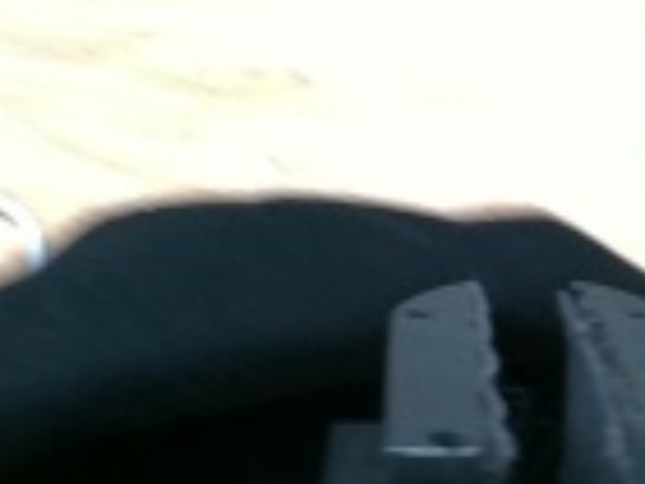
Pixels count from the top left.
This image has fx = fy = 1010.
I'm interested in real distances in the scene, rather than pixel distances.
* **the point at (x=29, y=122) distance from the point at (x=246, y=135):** 109 millimeters
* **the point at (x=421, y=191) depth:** 335 millimeters
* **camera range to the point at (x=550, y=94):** 364 millimeters
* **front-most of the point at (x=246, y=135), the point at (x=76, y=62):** The point at (x=246, y=135)
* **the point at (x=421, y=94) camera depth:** 385 millimeters
